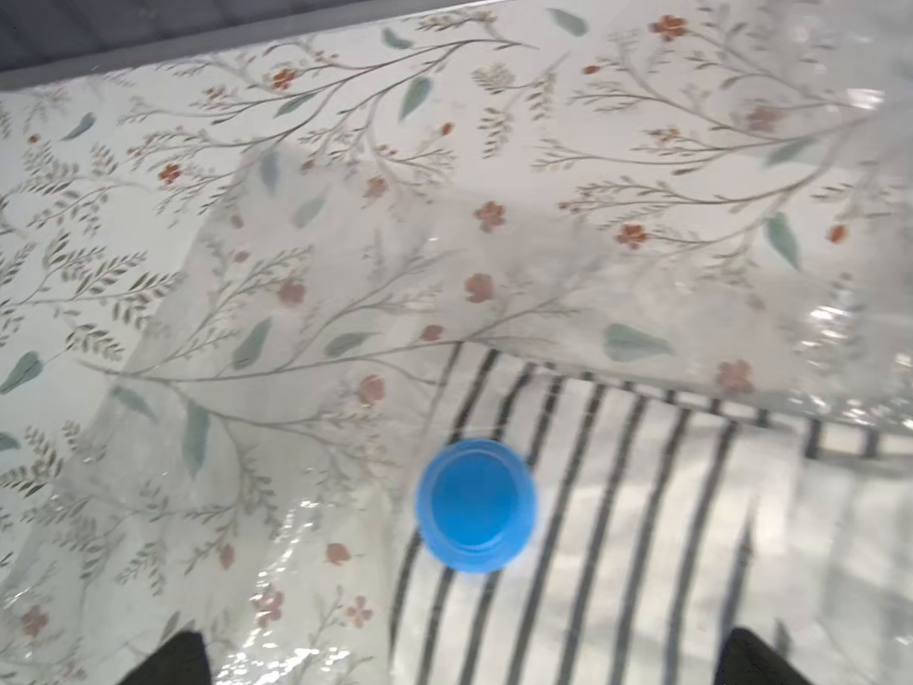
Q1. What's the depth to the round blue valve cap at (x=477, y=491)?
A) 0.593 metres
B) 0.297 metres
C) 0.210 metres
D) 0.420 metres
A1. C

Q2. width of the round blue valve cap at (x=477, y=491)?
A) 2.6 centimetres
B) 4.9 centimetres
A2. B

